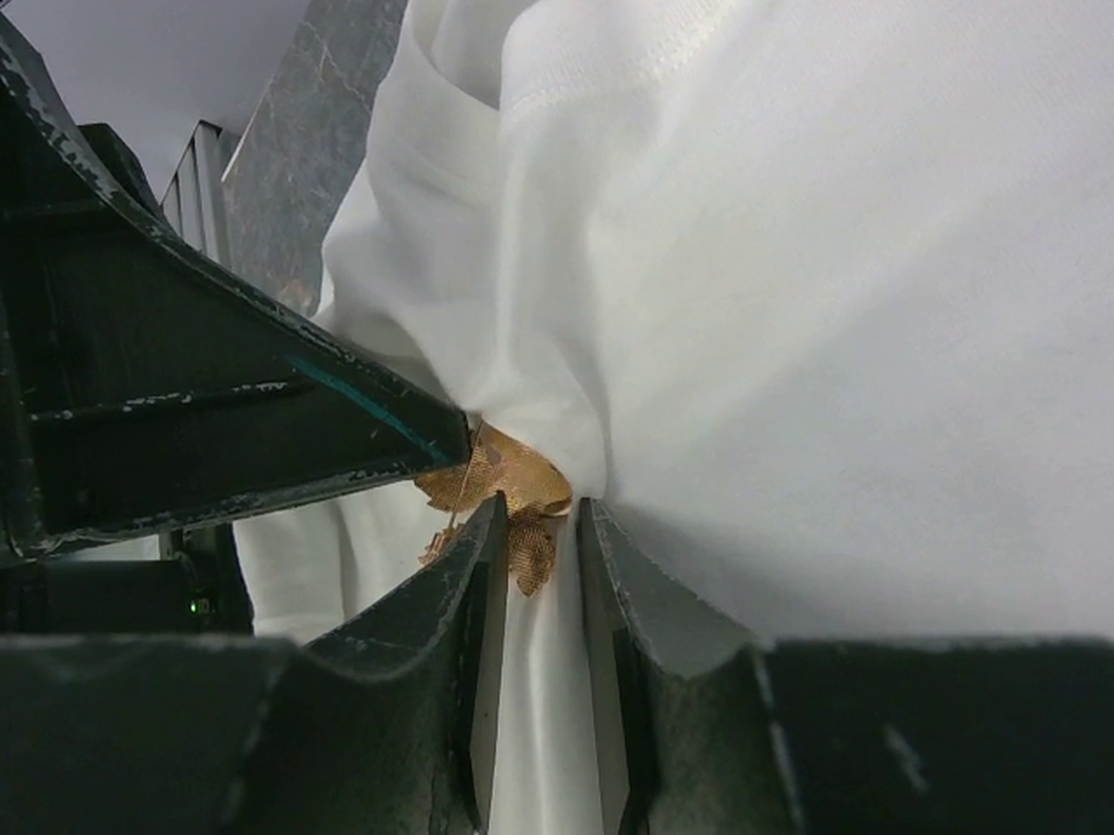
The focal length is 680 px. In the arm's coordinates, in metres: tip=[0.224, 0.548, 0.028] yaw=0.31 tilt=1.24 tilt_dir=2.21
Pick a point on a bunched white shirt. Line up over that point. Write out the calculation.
Bunched white shirt: pixel (836, 313)
Spot straight below the gripper: (554, 515)
Offset right in the image ~ 0.064 m
Offset up in the image ~ 0.032 m
Image right, in the arm's axes = (cos(yaw), sin(yaw)) = (cos(0.31), sin(0.31)) = (0.952, 0.305)
Image up, in the arm's axes = (-sin(yaw), cos(yaw)) = (-0.305, 0.952)
Move = offset right * image right + offset up * image up = 0.064 * (0.952, 0.305) + 0.032 * (-0.305, 0.952) = (0.051, 0.050) m
Goal = tip + move = (0.224, 0.548) + (0.051, 0.050) = (0.275, 0.598) m
Length of the move = sqrt(0.051**2 + 0.050**2) = 0.071 m
Already lined up (within 0.02 m)? 0.071 >= 0.02, so no
